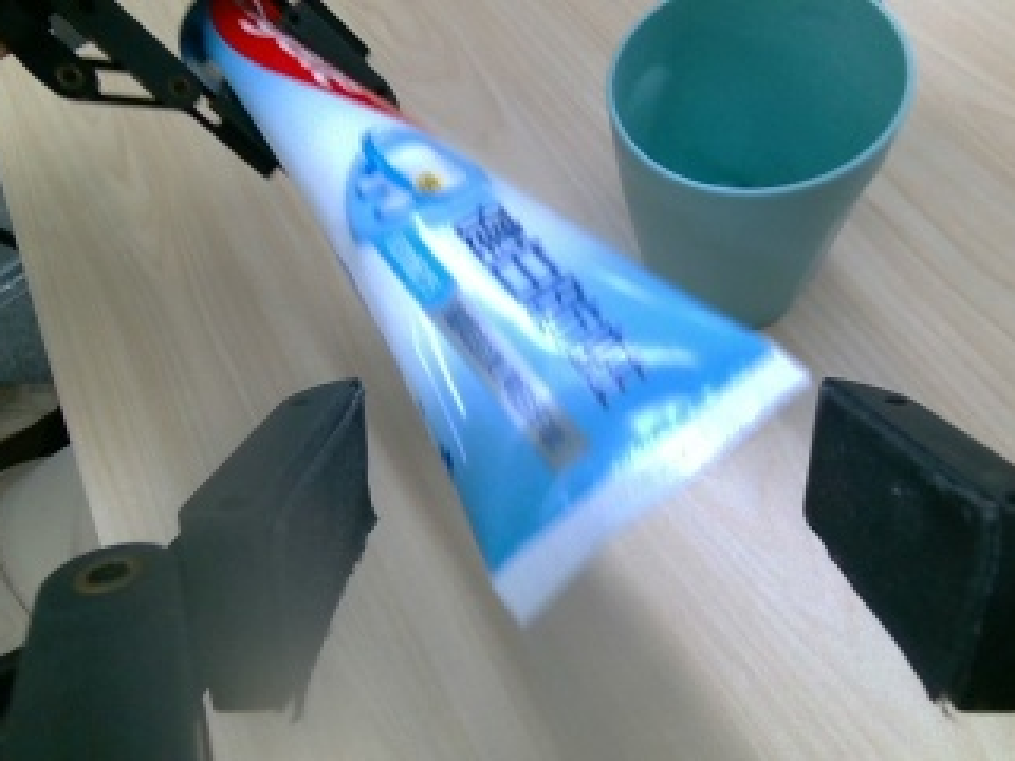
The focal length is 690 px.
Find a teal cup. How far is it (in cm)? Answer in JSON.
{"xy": [759, 87], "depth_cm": 25.3}
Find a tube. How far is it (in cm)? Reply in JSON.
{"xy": [588, 382], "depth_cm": 10.6}
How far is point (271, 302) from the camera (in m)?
0.330
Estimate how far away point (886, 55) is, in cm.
20.1
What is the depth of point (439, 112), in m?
0.359
